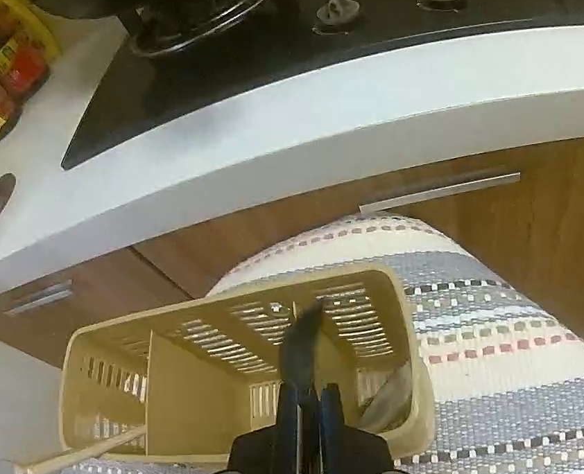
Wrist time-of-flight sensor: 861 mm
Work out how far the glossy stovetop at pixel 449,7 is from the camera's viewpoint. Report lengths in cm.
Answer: 33 cm
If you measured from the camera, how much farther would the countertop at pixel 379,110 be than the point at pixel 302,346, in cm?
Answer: 16 cm
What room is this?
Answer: A kitchen.
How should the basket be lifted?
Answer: Keep it level, gripping the rim.
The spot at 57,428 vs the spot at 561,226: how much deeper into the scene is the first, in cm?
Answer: 26 cm
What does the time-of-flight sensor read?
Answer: The time-of-flight sensor reads 861 mm.
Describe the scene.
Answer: A yellowish plastic basket with slotted sides and compartments sits on striped woven fabric, with a dark utensil held above it. Behind it are wooden cabinet fronts with metal handles and a white countertop with a black stovetop. Some red and yellow items are at the upper left.
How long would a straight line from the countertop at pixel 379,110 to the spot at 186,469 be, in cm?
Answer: 32 cm
